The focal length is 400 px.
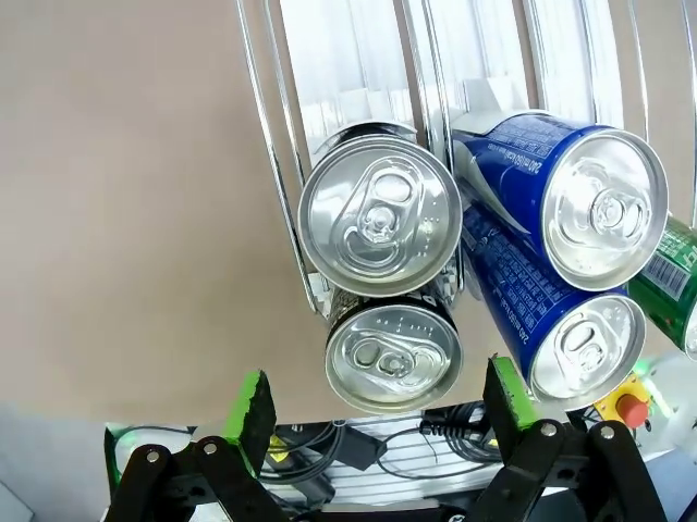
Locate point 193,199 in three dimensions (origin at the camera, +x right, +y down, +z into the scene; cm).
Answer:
(-10.3, -4.4, 24.7)

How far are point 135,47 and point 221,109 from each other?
79 mm

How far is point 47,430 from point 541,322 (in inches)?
101.48

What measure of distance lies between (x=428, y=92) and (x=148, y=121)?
7.03 inches

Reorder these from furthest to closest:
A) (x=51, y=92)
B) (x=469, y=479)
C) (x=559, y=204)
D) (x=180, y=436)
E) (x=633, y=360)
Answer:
1. (x=469, y=479)
2. (x=180, y=436)
3. (x=51, y=92)
4. (x=633, y=360)
5. (x=559, y=204)

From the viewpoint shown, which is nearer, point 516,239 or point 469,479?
point 516,239

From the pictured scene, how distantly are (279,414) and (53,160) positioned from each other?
0.281 metres

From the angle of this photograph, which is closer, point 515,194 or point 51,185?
point 515,194

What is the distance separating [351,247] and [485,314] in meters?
0.189

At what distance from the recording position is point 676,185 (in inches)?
9.10

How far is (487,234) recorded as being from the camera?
192 millimetres

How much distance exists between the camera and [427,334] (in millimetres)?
138

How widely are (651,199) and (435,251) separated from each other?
76mm

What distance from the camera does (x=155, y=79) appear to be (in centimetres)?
21.4

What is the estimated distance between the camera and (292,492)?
1.794ft

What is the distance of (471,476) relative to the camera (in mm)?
563

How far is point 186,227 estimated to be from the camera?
0.255m

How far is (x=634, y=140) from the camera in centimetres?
9.4

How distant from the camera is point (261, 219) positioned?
251 mm

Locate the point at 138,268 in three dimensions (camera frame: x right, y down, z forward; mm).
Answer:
(-157, 2, 267)

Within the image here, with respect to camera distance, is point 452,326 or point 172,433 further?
point 172,433

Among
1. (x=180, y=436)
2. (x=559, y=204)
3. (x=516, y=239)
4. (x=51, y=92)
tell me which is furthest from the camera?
(x=180, y=436)

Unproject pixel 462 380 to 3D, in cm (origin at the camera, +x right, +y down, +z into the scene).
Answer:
(9.3, 9.4, 30.3)
